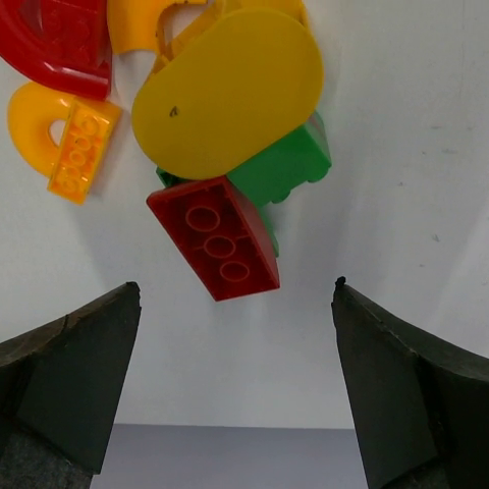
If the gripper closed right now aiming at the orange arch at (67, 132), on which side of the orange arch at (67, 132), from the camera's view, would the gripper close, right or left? Right
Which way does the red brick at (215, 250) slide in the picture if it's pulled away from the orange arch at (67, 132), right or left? Right
